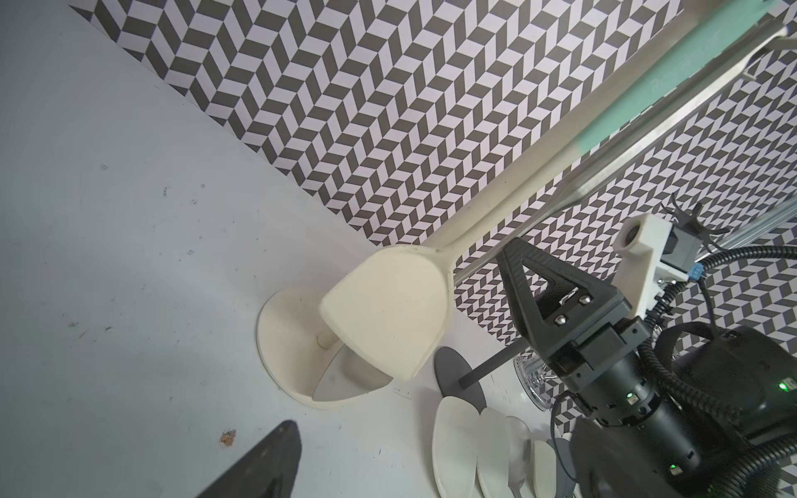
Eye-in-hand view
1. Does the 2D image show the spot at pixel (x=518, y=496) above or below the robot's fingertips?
Below.
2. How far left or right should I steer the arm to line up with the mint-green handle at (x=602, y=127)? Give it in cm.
10.8 cm to the right.
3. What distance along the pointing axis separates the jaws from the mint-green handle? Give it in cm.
12.4 cm.
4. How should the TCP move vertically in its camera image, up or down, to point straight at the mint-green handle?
Up.
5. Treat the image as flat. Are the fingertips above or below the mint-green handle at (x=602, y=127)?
Below.
